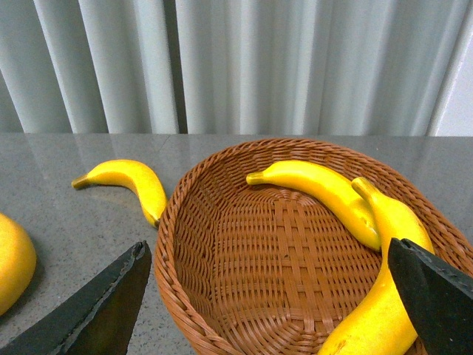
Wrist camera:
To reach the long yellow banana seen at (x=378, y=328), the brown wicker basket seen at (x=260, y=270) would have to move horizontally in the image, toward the right.
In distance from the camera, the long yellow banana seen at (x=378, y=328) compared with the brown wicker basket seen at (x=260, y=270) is closer.
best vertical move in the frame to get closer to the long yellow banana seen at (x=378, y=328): down
